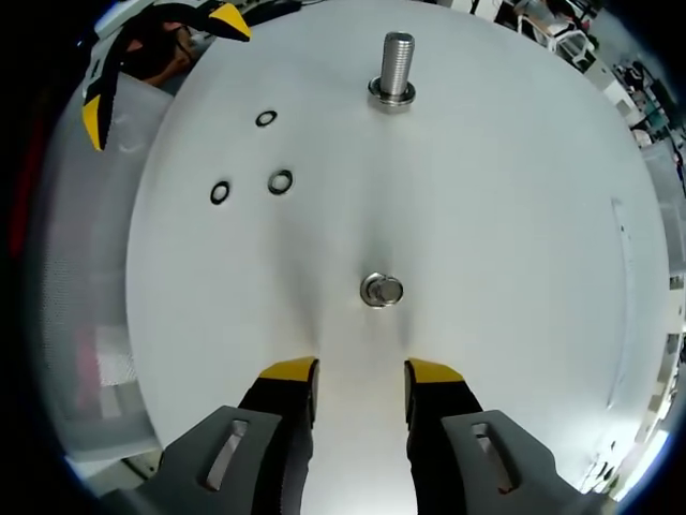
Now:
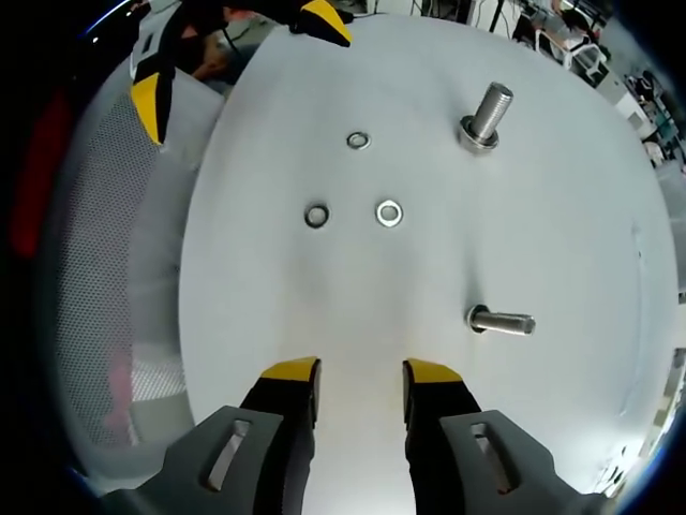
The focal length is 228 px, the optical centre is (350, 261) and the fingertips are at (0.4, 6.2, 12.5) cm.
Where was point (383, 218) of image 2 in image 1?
[276, 189]
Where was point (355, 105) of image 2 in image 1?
[270, 86]
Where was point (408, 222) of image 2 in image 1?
[300, 191]
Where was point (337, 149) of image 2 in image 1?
[248, 129]
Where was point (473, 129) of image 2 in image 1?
[381, 87]
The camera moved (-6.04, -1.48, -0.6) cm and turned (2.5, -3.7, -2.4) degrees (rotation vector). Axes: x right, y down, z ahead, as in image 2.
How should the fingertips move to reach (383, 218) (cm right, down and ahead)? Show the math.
Match in image 1: (276, 189)
Lens distortion: small
Corrected for the turn = (276, 189) rotated by (-2.5, 3.7, 2.4) degrees = (296, 198)
Disparity in x = 296 - 383 = -87 px
Pixels from centre = 296 - 350 = -54 px
Depth = (focal length * move right - pixels from centre * move ahead) / disparity = (228 * (-6.04) - (-54) * (-0.6)) / (-87) = (-1377.12 - 32.4) / (-87) = -1409.52 / (-87) = 16.2 cm
Right of the camera = (x - centre x) * depth / focal length = (383 - 350) * 16.2 / 228 = 2.3 cm
Down from the camera = (y - centre y) * depth / focal length = (218 - 261) * 16.2 / 228 = -3.1 cm
Offset = (right, down, depth) - fingertips = (2.3, -3.1, 16.2) - (0.4, 6.2, 12.5) = (1.9, -9.3, 3.7) cm
Between the fingers? no
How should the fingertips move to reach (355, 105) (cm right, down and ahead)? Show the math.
Match in image 1: (270, 86)
Lens distortion: too large to triangulate
Estimated depth ≈ 17.6 cm
Right of the camera ≈ 0.5 cm
Down from the camera ≈ -14.4 cm
Offset = (right, down, depth) - fingertips = (0.5, -14.4, 17.6) - (0.4, 6.2, 12.5) = (0.1, -20.6, 5.1) cm
Between the fingers? no
